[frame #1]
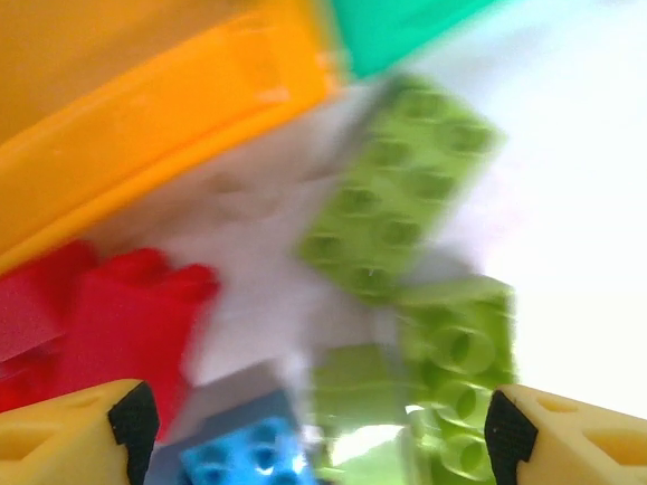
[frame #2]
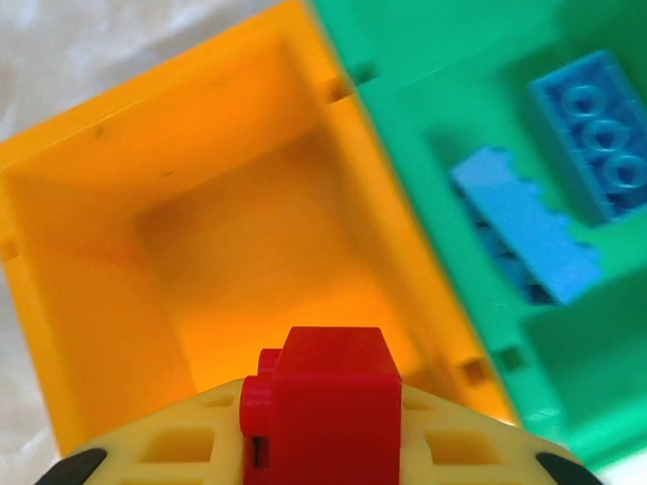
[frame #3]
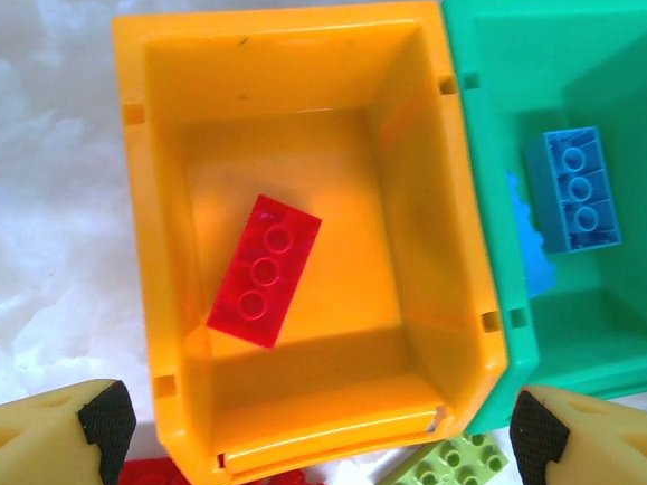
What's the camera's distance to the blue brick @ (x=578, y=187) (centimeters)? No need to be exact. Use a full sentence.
The depth of the blue brick @ (x=578, y=187) is 23 cm.

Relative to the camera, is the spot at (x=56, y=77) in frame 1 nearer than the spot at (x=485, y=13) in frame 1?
No.

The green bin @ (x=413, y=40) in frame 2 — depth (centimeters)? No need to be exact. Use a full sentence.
From where the picture was taken, the green bin @ (x=413, y=40) in frame 2 is about 18 cm away.

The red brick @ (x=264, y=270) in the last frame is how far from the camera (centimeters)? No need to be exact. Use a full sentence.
From where the picture was taken, the red brick @ (x=264, y=270) in the last frame is about 20 cm away.

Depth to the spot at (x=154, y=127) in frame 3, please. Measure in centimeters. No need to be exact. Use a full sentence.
The depth of the spot at (x=154, y=127) in frame 3 is 15 cm.

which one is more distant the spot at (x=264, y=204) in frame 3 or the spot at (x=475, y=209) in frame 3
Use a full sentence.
Of the spot at (x=264, y=204) in frame 3 and the spot at (x=475, y=209) in frame 3, the one sitting further away is the spot at (x=264, y=204) in frame 3.

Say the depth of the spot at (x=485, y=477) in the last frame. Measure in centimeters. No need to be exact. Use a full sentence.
The estimated depth of the spot at (x=485, y=477) in the last frame from the camera is 22 cm.

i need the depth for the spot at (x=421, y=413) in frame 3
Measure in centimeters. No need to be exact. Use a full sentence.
The distance between the lens and the spot at (x=421, y=413) in frame 3 is 18 cm.

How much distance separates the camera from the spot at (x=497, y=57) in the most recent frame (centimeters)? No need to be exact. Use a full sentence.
The image puts the spot at (x=497, y=57) in the most recent frame at a depth of 21 cm.

